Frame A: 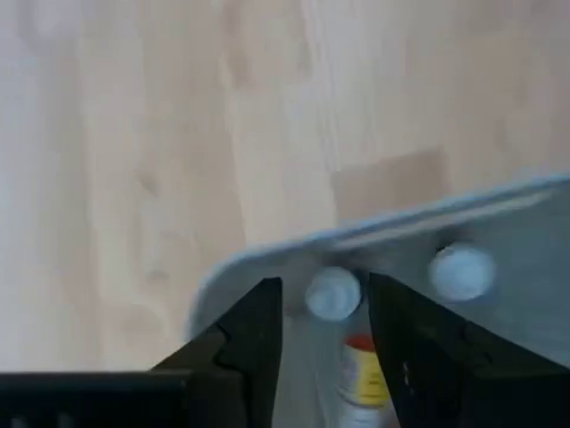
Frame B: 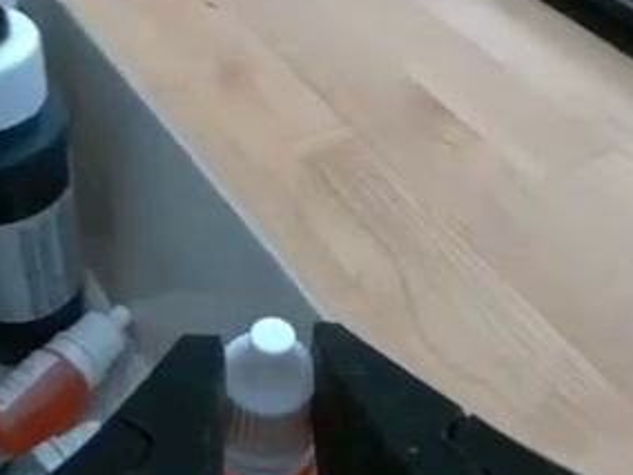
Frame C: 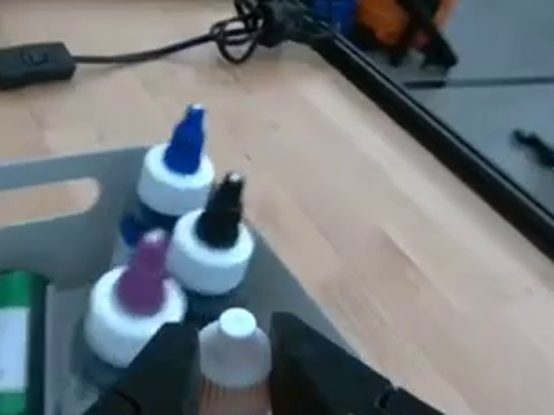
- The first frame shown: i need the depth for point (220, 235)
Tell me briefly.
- 7.3 inches, roughly.
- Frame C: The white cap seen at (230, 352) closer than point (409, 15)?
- Yes
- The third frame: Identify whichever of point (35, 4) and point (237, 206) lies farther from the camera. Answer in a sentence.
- The farther one is point (35, 4).
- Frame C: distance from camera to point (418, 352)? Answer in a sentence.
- It's roughly 13.1 inches from the lens.
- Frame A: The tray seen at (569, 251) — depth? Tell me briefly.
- Depth: 5.3 inches.
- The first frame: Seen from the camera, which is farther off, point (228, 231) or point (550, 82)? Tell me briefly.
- Looks like point (228, 231).
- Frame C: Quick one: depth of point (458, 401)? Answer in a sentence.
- I'd say 12.4 inches.
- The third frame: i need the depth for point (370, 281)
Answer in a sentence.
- Point (370, 281) sits about 14.3 inches away.
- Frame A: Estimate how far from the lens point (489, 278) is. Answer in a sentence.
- The camera is 5.0 inches from point (489, 278).
